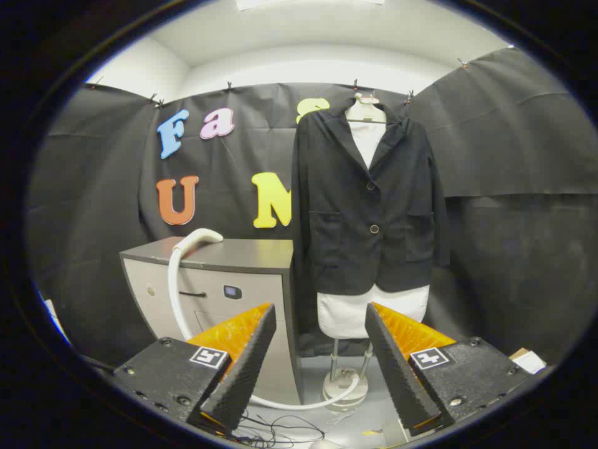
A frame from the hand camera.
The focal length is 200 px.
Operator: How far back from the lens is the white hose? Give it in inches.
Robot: 13.5 in
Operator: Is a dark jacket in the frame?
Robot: Yes
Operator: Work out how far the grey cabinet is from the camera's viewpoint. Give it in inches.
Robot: 16.5 in
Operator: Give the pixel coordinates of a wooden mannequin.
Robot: I can't find the wooden mannequin in this picture.
